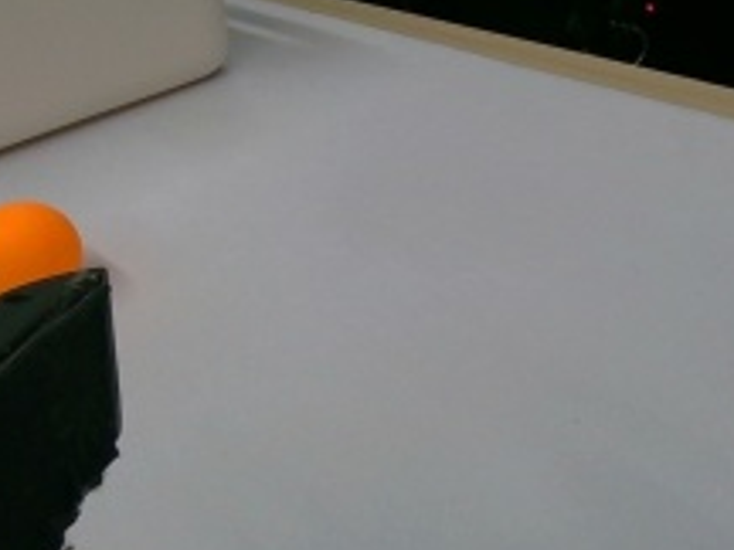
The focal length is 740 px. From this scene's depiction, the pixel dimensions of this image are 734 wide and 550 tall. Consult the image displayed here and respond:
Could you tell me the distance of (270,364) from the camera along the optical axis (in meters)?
0.255

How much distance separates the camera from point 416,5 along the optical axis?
4.948ft

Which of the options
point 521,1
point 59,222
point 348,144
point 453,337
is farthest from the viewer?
point 521,1

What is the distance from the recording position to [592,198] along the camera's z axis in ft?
1.064

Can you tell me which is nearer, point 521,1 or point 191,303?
point 191,303

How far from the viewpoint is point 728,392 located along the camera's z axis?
22.4cm

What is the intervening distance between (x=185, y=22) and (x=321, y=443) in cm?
31.8

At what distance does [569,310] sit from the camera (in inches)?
10.34

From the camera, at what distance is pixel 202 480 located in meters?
0.217

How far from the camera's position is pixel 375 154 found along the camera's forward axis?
37.9 centimetres

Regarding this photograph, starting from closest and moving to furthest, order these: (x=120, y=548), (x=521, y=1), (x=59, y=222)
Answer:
(x=120, y=548)
(x=59, y=222)
(x=521, y=1)

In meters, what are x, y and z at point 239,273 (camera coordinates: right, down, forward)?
(-0.051, -0.001, 0.302)

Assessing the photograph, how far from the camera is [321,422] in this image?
0.759ft

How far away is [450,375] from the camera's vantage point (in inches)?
9.53

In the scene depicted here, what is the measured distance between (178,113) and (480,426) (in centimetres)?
29.7

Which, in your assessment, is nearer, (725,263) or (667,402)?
(667,402)

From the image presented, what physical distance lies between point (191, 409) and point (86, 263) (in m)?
0.108

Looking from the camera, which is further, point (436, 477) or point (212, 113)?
point (212, 113)

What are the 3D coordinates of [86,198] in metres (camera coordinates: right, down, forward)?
(-0.136, -0.038, 0.365)

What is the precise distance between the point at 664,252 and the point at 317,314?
137mm

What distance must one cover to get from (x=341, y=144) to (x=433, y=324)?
0.515ft

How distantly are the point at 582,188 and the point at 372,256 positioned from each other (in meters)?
0.106

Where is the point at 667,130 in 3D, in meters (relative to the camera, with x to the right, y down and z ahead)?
(0.157, -0.075, 0.373)
